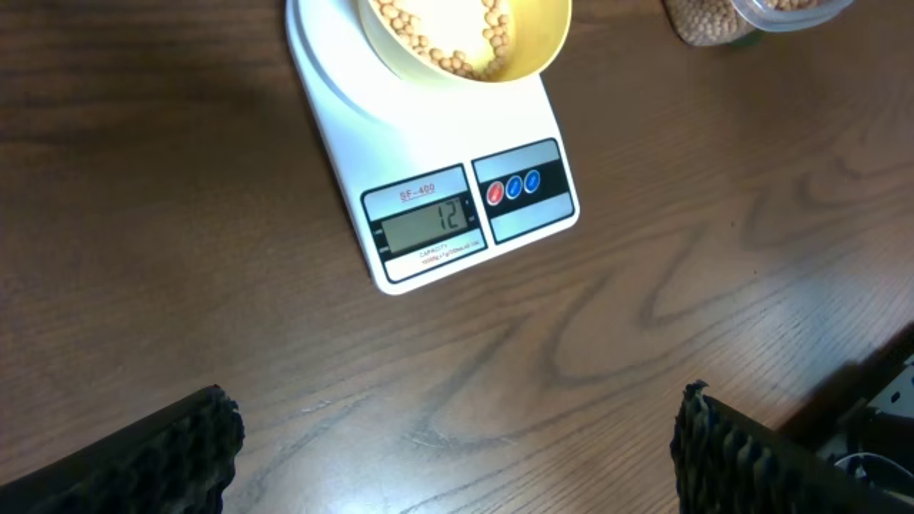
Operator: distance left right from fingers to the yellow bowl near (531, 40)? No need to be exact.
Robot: Right by 4 cm.
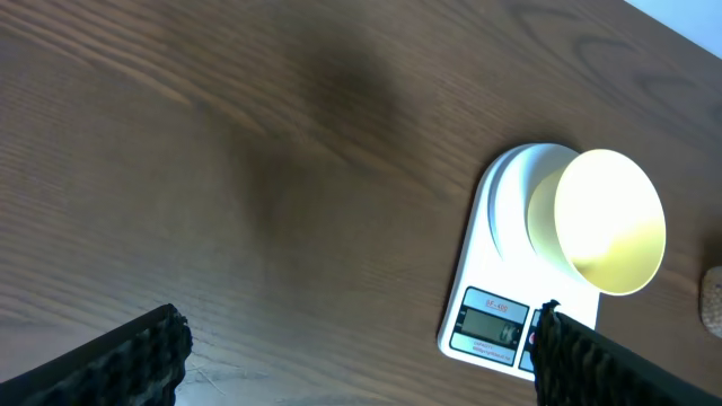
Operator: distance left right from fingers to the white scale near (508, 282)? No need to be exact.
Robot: Right by 13 cm.
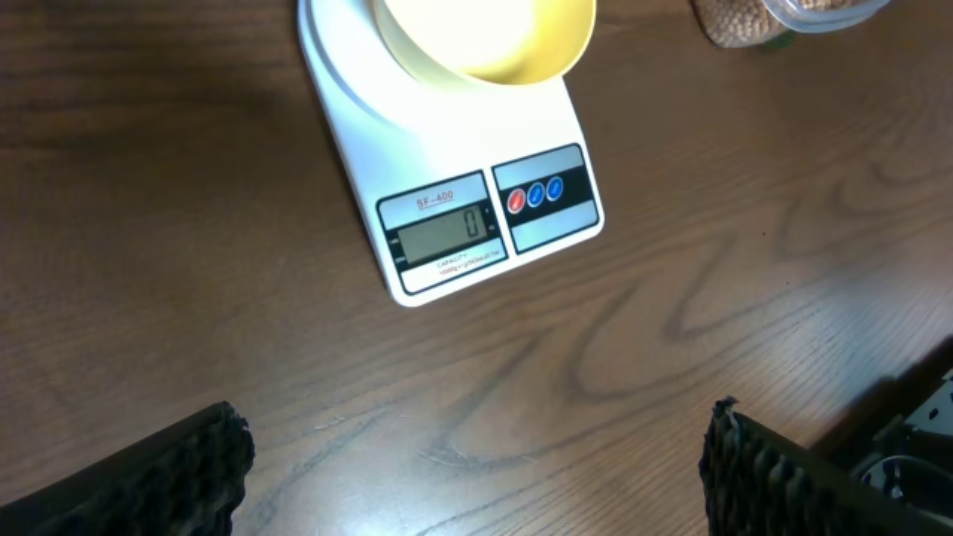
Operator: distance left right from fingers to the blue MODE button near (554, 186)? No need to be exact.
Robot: Right by 5 cm.
